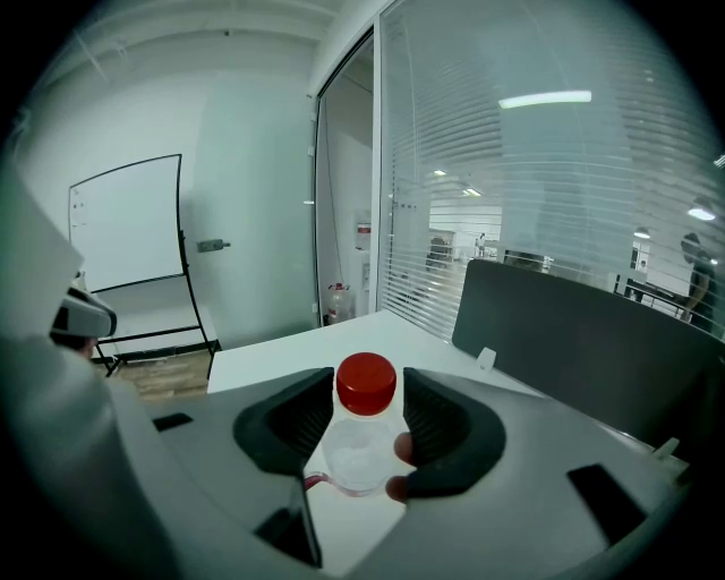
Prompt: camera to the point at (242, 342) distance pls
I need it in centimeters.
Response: 121.3

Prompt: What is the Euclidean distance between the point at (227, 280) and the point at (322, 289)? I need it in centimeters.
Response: 89.7

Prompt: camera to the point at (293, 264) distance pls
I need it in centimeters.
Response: 136.2

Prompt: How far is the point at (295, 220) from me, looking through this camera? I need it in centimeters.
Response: 128.7

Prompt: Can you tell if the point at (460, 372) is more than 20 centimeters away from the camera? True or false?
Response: True.

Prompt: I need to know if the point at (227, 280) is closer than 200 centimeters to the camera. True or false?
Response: True.

